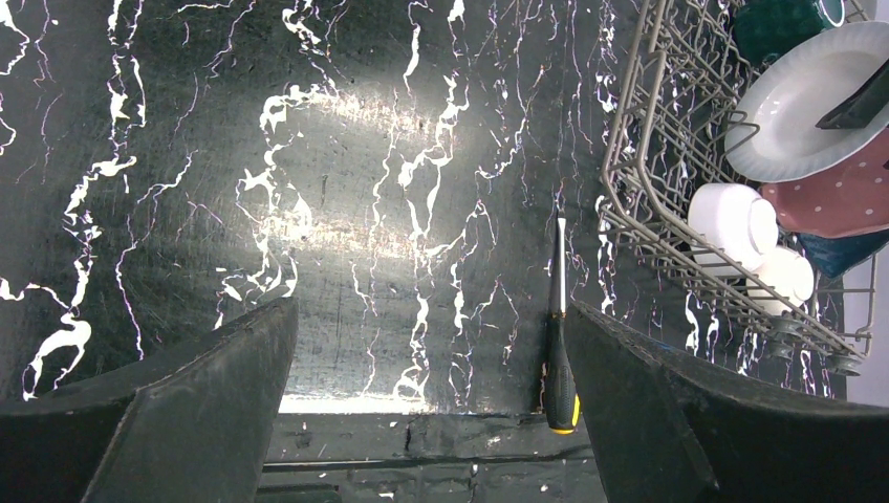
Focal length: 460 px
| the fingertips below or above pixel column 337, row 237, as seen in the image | below |
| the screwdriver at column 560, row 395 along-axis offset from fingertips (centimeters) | 7.3 |
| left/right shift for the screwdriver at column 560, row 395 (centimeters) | right 10.8 |
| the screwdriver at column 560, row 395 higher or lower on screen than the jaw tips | lower |
